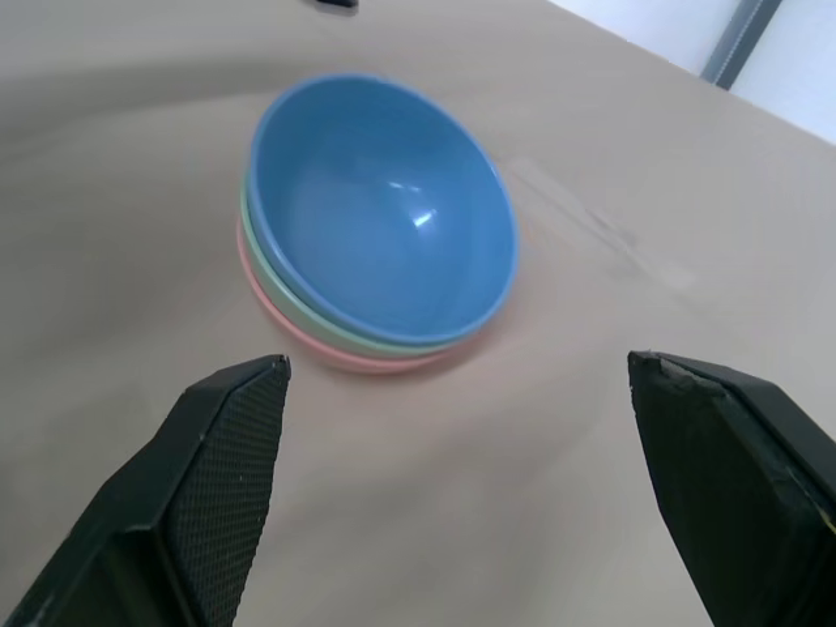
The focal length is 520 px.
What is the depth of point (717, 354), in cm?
32.8
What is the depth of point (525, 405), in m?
0.273
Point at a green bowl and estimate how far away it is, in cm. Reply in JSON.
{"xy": [289, 303], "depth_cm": 22.1}
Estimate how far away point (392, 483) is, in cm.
23.4
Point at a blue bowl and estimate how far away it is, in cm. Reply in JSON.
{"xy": [382, 214], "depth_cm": 30.6}
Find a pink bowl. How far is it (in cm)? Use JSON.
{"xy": [341, 359], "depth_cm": 24.6}
